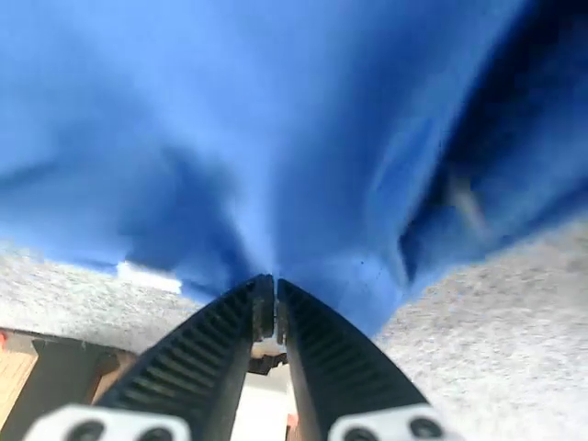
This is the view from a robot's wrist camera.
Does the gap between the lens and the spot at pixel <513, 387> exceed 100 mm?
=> Yes
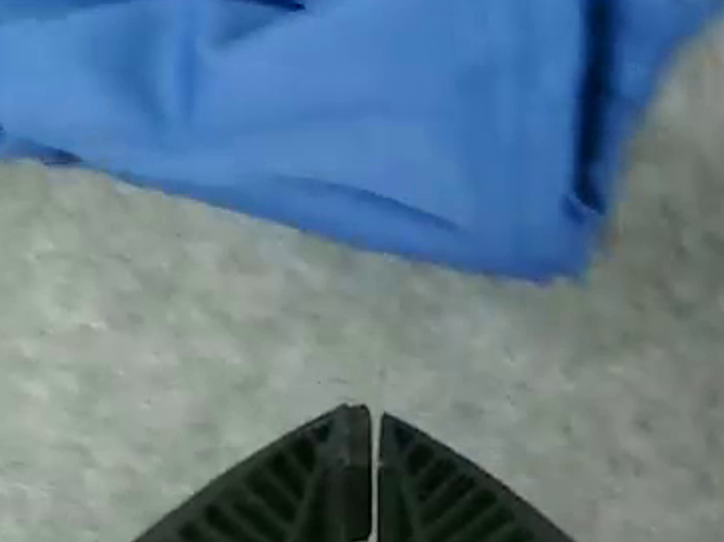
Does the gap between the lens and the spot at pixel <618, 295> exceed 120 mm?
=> Yes
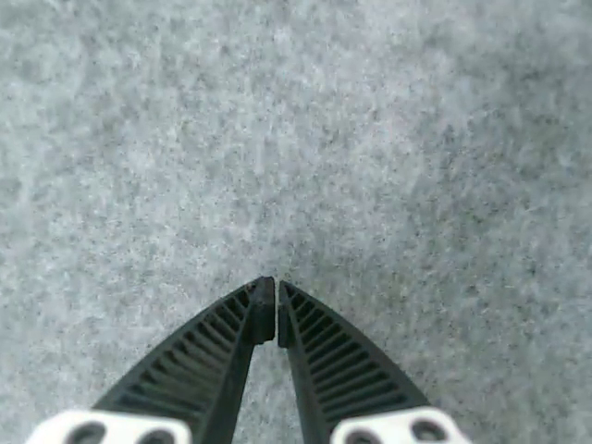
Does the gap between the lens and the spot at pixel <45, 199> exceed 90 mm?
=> Yes
